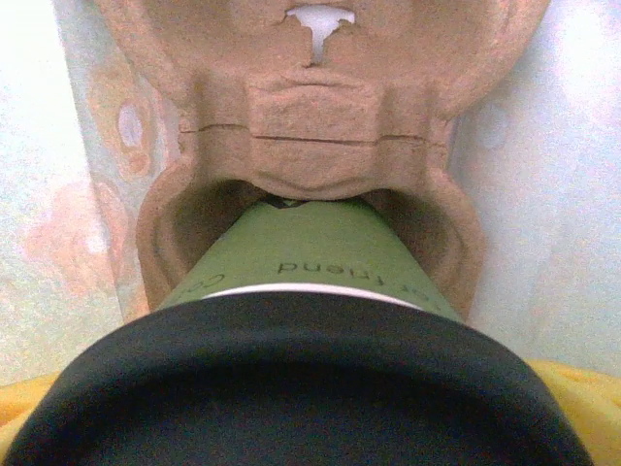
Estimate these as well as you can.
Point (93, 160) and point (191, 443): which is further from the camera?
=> point (93, 160)
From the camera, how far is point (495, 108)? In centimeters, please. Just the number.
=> 13.9
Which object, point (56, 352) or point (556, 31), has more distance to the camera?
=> point (56, 352)
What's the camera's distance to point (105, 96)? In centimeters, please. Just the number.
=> 13.9
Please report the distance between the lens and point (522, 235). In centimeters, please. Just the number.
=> 16.1
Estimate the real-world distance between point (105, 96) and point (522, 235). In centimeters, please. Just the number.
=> 17.5
